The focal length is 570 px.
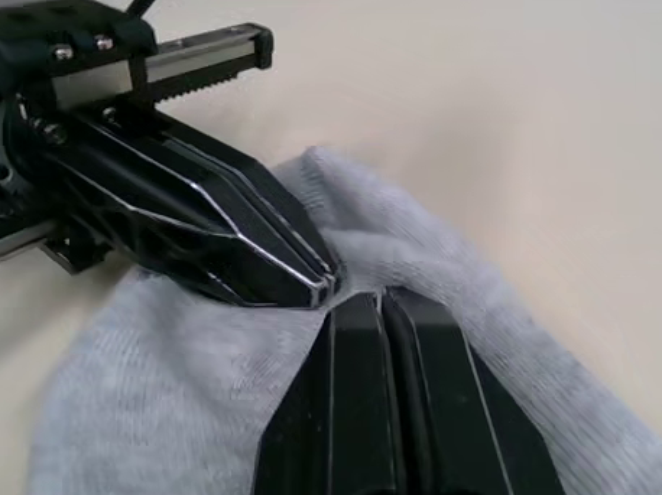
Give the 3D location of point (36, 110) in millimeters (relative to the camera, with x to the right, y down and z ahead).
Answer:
(-65, -30, 127)

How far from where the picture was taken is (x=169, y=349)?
0.384 ft

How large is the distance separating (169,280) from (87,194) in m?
0.026

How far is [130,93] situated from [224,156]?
0.107ft

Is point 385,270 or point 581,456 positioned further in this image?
point 385,270

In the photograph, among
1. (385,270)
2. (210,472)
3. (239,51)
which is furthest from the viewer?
(239,51)

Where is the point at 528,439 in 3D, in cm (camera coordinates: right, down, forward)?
(2.2, 2.1, 6.1)

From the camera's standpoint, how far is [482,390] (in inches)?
2.59

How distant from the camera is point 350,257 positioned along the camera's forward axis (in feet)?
0.406

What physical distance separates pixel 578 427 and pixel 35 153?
123 mm

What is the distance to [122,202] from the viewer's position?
0.120 meters

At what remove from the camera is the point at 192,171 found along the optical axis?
12.1 cm

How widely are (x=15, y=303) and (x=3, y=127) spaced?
2.57 inches

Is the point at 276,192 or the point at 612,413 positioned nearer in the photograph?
the point at 612,413

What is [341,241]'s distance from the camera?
0.424ft

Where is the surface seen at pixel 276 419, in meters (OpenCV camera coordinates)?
(-0.006, 0.020, 0.066)

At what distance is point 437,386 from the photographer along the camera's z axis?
0.065m

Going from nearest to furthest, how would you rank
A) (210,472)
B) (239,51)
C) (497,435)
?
(497,435)
(210,472)
(239,51)

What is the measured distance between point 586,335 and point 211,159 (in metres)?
0.085

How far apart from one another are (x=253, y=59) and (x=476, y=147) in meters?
0.072

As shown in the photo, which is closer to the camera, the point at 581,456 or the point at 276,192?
the point at 581,456

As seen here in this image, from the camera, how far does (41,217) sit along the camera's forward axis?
140 mm

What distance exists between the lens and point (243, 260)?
114 millimetres
